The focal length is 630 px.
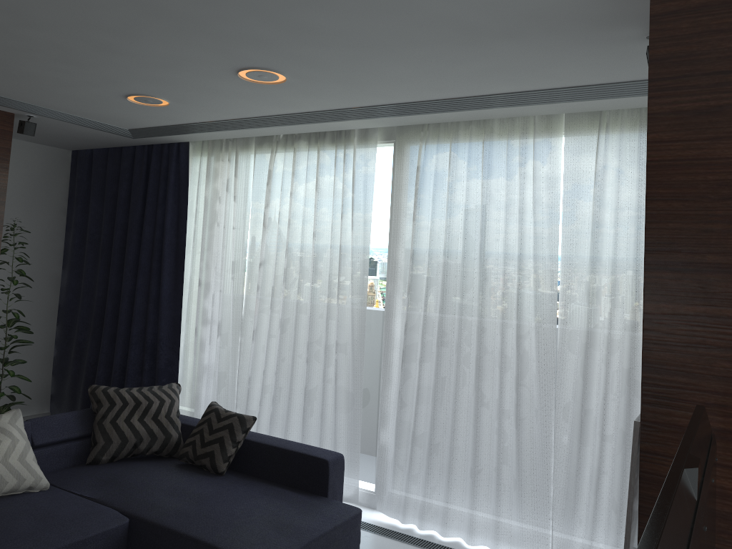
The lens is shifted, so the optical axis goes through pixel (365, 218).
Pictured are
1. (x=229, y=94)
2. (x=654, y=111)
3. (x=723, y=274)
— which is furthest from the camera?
(x=229, y=94)

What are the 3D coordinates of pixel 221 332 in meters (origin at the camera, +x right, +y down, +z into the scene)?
(-1.12, 0.89, 4.92)

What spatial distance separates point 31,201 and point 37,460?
9.24 feet

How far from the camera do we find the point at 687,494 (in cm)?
101

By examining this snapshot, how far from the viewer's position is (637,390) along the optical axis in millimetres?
3340

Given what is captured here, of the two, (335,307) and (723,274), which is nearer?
(723,274)

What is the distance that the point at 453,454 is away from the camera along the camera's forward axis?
3.82m

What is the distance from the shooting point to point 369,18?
2427 mm

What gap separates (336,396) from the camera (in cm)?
432

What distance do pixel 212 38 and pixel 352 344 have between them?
235cm

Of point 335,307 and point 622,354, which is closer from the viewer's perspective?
point 622,354

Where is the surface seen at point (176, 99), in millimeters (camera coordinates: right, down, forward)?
(-1151, -722, 3828)

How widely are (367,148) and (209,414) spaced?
6.73 feet

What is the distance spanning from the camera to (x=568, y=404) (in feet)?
11.6

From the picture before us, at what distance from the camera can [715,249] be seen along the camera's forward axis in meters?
1.76

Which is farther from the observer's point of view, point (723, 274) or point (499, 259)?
point (499, 259)

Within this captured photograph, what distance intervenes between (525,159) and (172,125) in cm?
251

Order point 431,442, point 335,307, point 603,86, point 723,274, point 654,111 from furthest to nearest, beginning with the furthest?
point 335,307 → point 431,442 → point 603,86 → point 654,111 → point 723,274

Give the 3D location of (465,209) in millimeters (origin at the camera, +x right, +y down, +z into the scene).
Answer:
(620, -52, 3951)

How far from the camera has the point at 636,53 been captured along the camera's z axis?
2.63 m

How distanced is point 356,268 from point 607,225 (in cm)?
168

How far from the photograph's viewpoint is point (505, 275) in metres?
3.77

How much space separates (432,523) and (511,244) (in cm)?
178
